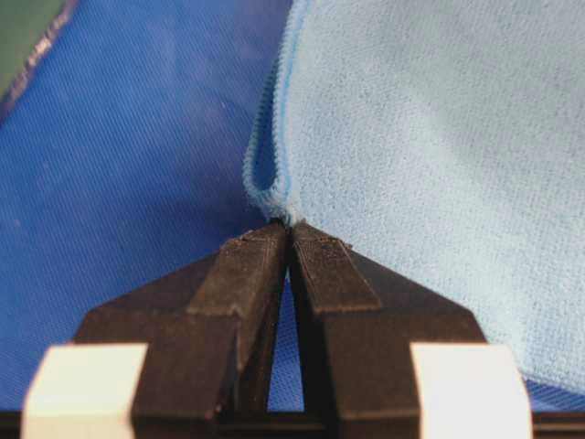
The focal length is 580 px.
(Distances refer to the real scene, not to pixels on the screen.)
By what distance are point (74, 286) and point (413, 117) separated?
12.1 cm

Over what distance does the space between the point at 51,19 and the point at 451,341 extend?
200mm

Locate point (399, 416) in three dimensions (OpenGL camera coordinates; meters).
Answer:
(0.014, -0.024, -0.071)

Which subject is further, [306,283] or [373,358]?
[306,283]

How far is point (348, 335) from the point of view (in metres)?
0.088

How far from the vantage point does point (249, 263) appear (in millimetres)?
120

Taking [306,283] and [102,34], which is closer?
[306,283]

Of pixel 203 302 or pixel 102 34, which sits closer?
pixel 203 302

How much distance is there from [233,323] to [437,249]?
105 mm

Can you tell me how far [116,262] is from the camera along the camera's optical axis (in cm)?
18.8

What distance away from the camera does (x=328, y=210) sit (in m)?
0.178

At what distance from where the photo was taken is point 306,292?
0.359 feet

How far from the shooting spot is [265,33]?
0.211 meters

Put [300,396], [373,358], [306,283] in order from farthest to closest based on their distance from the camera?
1. [300,396]
2. [306,283]
3. [373,358]

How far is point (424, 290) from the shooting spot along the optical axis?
0.104 metres

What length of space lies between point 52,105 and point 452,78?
140mm

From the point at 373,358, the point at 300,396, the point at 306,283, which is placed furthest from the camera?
the point at 300,396

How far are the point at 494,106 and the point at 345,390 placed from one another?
0.144 m

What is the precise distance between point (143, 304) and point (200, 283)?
14 mm

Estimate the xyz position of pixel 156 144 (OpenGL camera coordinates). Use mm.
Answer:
(-43, 25, -201)

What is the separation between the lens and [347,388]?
0.075 m

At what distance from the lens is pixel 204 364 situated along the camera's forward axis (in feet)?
0.249

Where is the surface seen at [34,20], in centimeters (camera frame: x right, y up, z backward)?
(-9.4, 7.4, -21.9)
